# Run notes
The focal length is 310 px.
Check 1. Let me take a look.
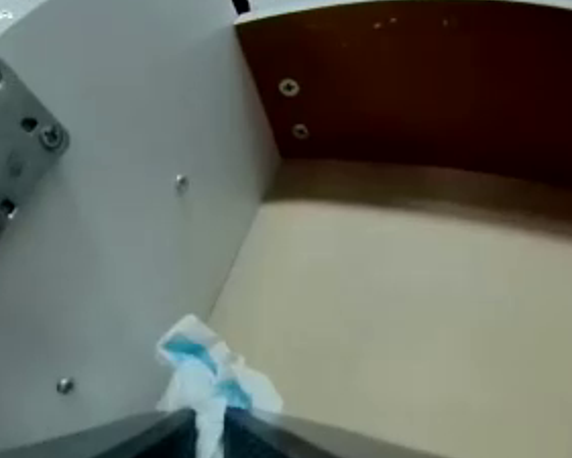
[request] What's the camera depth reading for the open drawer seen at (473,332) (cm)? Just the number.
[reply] 13.5
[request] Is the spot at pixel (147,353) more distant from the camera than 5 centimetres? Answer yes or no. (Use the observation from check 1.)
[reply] yes
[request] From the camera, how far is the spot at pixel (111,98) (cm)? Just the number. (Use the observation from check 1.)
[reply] 9.4
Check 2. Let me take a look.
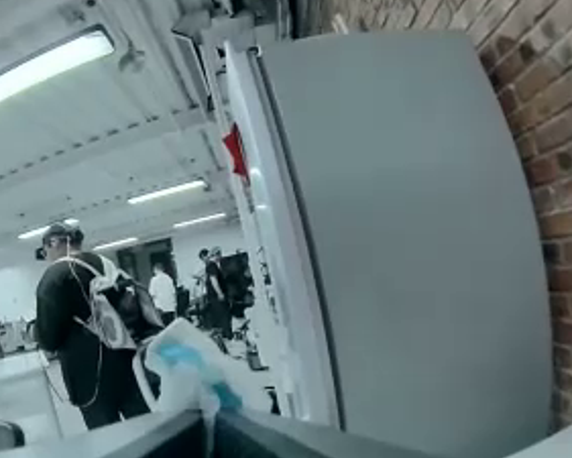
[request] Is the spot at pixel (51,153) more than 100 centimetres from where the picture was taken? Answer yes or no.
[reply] yes
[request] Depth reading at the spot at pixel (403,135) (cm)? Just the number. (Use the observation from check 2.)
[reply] 57.1
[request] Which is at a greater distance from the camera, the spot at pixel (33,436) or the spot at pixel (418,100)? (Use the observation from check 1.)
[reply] spot at pixel (418,100)
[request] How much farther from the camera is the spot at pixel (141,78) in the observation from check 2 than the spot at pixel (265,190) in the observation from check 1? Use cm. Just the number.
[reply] 212.8
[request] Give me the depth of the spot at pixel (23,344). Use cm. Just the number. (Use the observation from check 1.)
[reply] 6.8
